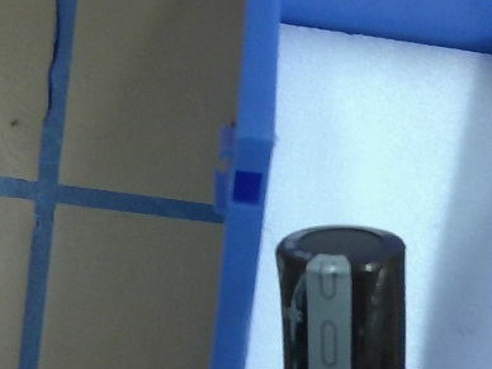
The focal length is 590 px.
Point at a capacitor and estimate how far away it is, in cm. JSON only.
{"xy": [340, 273], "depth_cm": 12.9}
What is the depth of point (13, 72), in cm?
28.7
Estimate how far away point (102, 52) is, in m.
0.290
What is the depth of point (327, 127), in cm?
28.8
